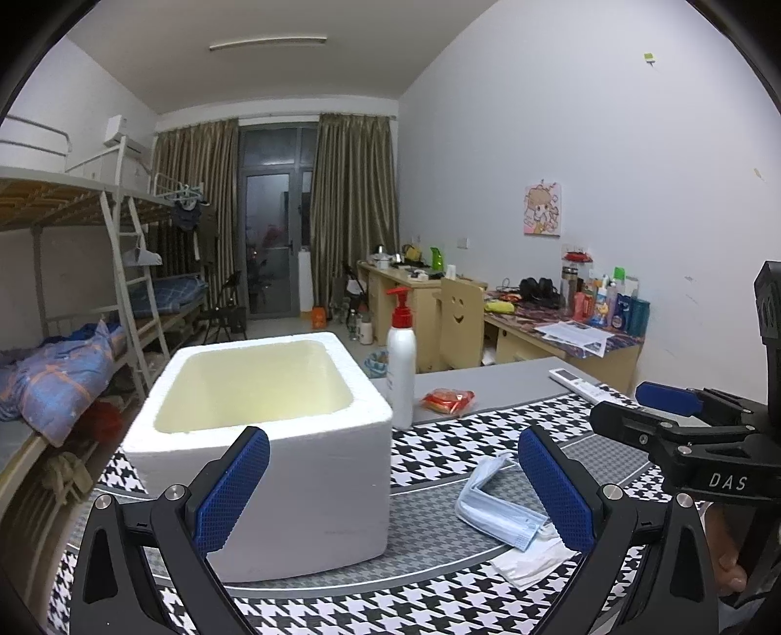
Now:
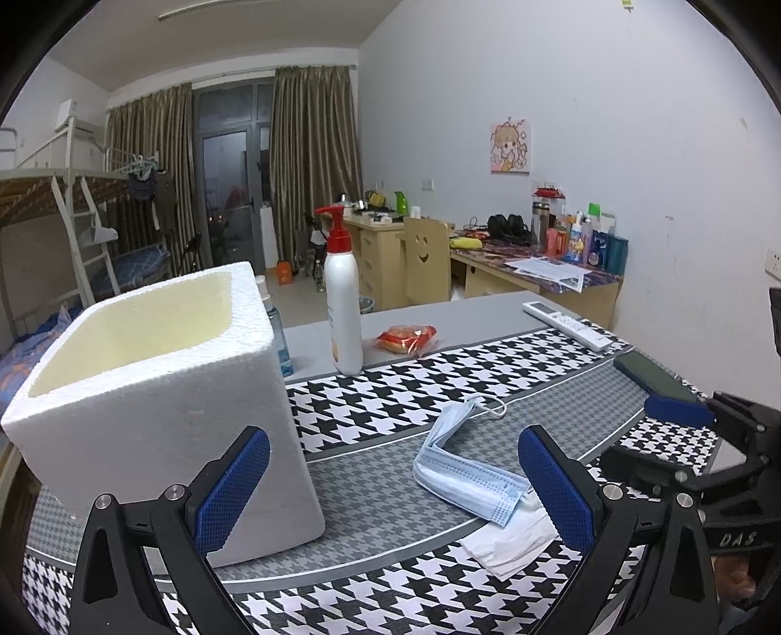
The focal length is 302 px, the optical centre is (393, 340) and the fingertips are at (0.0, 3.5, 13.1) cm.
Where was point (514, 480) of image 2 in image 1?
[534, 516]
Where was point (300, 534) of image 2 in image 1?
[365, 552]
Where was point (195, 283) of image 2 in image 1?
[288, 348]
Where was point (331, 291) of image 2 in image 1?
[393, 360]
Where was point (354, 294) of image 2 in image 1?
[413, 364]
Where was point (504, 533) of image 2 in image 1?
[524, 555]
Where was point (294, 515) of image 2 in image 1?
[366, 537]
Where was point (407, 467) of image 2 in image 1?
[449, 505]
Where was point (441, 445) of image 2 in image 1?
[478, 488]
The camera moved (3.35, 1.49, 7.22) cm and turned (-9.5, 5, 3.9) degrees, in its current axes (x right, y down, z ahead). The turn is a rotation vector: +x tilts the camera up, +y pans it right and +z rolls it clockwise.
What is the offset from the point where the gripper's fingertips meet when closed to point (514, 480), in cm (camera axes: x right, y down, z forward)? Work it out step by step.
In image 1: (534, 516)
Lens distortion: too large to triangulate
Estimated depth ≈ 19.3 cm
Right of the camera ≈ 9.0 cm
Down from the camera ≈ 10.4 cm
From the fingertips = (right, down, depth) − fingertips = (9.0, 10.4, 19.3) − (0.0, 3.5, 13.1) = (9.0, 6.9, 6.2) cm
Is that point where the fingertips would close? no
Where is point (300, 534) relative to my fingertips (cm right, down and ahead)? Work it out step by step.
In image 1: (365, 552)
Lens distortion: too large to triangulate
Estimated depth ≈ 16.7 cm
Right of the camera ≈ -6.3 cm
Down from the camera ≈ 13.2 cm
From the fingertips = (right, down, depth) − fingertips = (-6.3, 13.2, 16.7) − (0.0, 3.5, 13.1) = (-6.3, 9.7, 3.6) cm
Is that point where the fingertips would close? no
